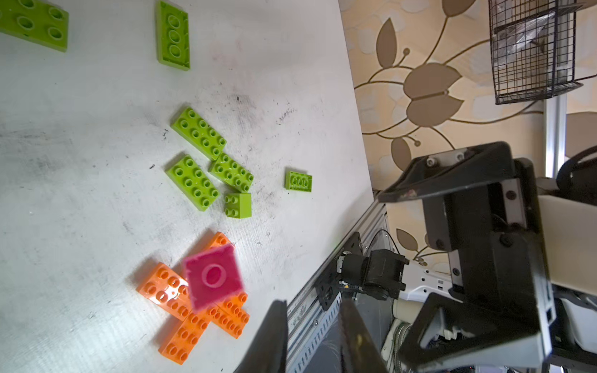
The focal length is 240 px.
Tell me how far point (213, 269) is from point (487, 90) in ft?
2.17

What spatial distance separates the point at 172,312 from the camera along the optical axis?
11.07 inches

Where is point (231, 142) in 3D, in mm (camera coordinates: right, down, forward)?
(-95, -61, 350)

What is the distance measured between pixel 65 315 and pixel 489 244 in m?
0.36

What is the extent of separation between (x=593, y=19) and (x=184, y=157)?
2.390 ft

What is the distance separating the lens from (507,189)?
16.4cm

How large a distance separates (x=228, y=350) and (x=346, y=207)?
364 millimetres

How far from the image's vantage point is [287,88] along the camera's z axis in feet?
1.43

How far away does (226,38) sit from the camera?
0.34m

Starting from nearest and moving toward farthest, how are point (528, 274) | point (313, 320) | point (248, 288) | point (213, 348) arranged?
point (528, 274) < point (213, 348) < point (248, 288) < point (313, 320)

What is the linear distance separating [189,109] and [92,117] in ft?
0.29

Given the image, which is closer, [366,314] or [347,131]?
[347,131]

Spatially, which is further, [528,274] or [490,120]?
[490,120]

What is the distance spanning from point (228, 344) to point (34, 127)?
1.028 ft

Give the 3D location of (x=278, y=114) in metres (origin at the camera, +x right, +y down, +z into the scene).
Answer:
(-0.034, -0.119, 0.418)

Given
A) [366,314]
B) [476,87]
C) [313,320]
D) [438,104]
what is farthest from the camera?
[366,314]

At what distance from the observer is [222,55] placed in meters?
0.34

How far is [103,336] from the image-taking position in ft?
0.81

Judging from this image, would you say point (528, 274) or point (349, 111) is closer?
point (528, 274)

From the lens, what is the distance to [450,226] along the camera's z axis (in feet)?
0.63

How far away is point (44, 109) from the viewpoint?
21.6 centimetres

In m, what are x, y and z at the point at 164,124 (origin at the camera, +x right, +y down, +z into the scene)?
(-0.153, -0.068, 0.286)

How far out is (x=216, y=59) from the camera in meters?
0.33
